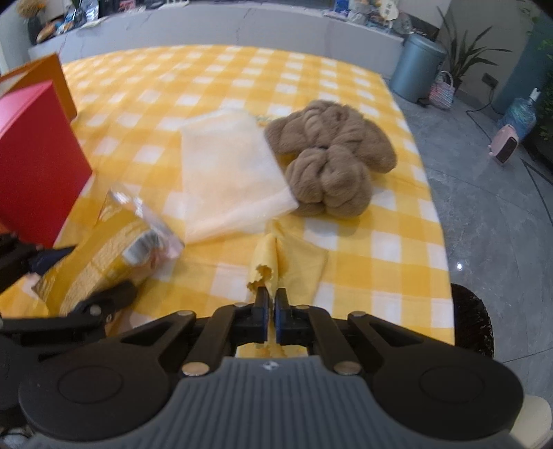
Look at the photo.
In this picture, how far from the camera is the surface at <107, 296>, in cm? A rough figure will do.
Approximately 13 cm.

From where this photo was taken, how far away is the surface at <223, 66>, in cm? A rough figure will do.
Roughly 36 cm from the viewpoint.

Would you say the surface at <388, 106> or the surface at <316, 202> is farther from the camera?
The farther one is the surface at <388, 106>.

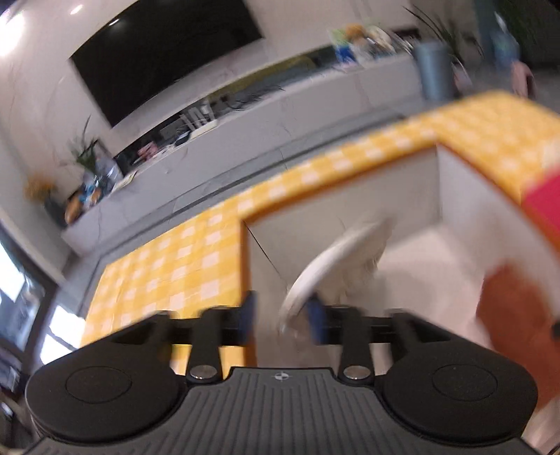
In this picture, how far from the camera is the surface at <336, 202>, in cm? A rough figure will do.
Approximately 25 cm.

From where this photo was taken, how far away is the surface at <446, 242>, in cm? A rough figure will do.
Roughly 25 cm from the viewpoint.

Would you say the surface at <119, 142> or the surface at <414, 47> is farther from the camera?
The farther one is the surface at <119, 142>.

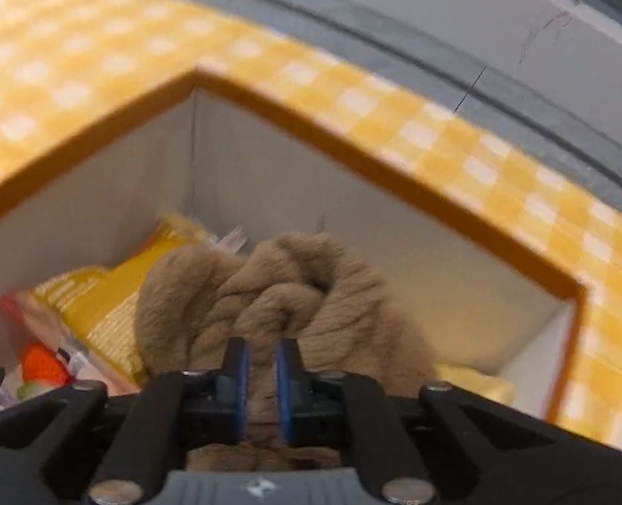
In this picture, how far from the camera is the surface at <588, 185>, in cm? A rough figure will do.
Approximately 115 cm.

From where this photo was taken, how far away is the surface at <312, 68>, in cm? A rough figure will do.
Roughly 44 cm from the viewpoint.

Would you say the surface at <8, 109> or the surface at <420, 114> is farther from the camera?
The farther one is the surface at <420, 114>.

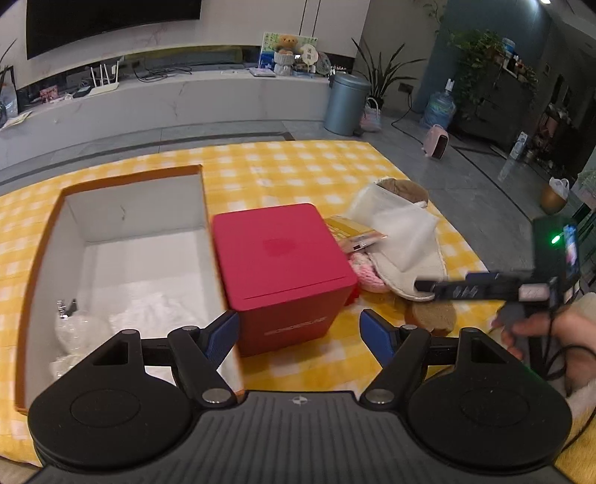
In this picture, how far from the camera is the surface at <176, 225>, in cm? A rough figure will do.
Approximately 39 cm.

From where this photo was taken, how far away is the surface at <305, 382>, in cm? A rough figure will do.
Roughly 30 cm from the viewpoint.

